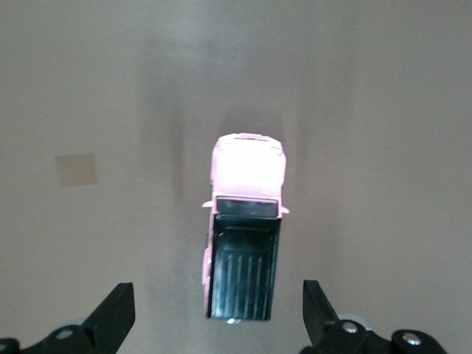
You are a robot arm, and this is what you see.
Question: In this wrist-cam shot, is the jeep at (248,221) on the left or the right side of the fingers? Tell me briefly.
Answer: To center on the jeep at (248,221), the arm must translate right.

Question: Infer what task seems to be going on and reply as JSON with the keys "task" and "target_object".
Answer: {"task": "positioning the gripper above a toy, probably to pick it up", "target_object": "pink and black toy truck"}

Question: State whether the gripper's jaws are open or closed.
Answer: Open

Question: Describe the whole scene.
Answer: A toy pickup truck with a pink body and a black bed sits on a plain, slightly shiny grey-beige surface, seen from above. Two black gripper fingers reach in from the bottom corners of the view. A small tan square patch is on the surface to the left of the truck.

